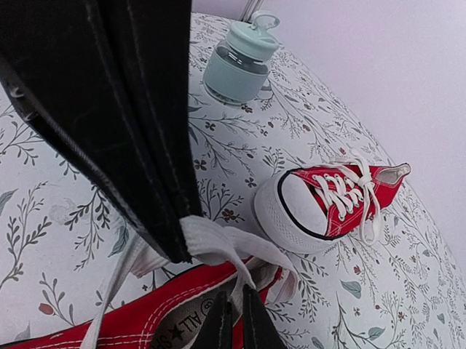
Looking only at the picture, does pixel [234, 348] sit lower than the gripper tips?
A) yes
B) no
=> A) yes
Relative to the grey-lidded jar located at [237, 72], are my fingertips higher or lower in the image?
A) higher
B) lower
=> B) lower
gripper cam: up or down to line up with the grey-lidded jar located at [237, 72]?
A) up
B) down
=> A) up
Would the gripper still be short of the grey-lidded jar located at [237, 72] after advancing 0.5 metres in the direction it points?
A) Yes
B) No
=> B) No
